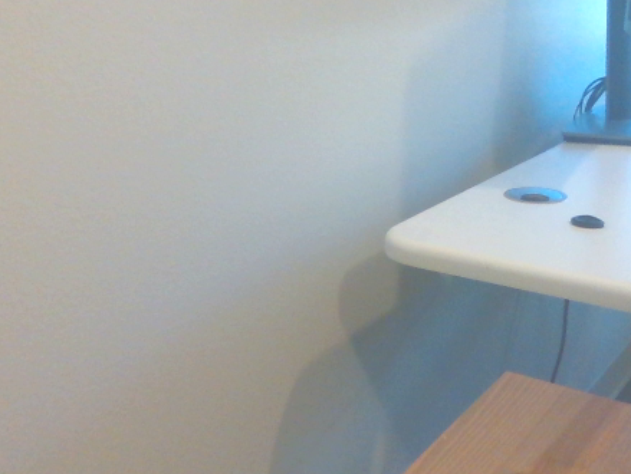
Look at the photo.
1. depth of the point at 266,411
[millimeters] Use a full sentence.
The distance from the camera to the point at 266,411 is 822 mm.
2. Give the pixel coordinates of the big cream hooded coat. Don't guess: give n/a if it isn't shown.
n/a
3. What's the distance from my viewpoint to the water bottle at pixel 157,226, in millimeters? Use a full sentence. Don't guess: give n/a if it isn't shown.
n/a
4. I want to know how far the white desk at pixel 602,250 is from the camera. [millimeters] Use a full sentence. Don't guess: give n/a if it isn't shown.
The camera sees the white desk at pixel 602,250 at a depth of 769 mm.
